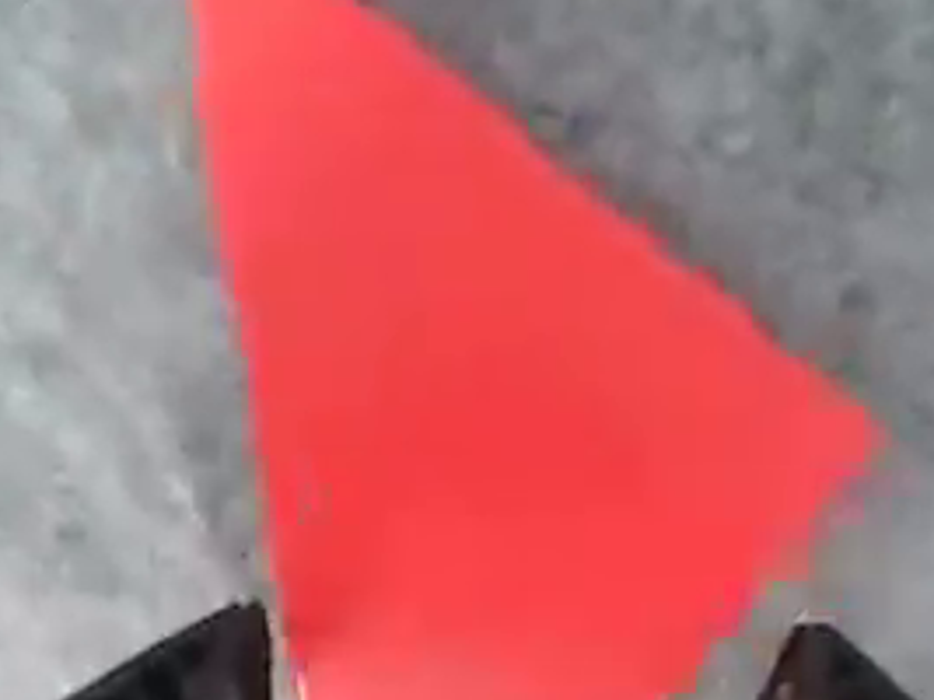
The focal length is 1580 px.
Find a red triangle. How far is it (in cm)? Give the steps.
Pixel: (543, 463)
Edges: (261, 459), (807, 371)
Size in the image = √((807 − 261)² + (459 − 371)²) = 553 px
True size ≈ 4.3 cm
Distance = focal length × true size / size in the image = 1580 × 4.3 / 553 = 12.3 cm
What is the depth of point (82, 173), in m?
0.128
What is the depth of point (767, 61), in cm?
12.4
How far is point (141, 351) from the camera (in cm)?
13.2
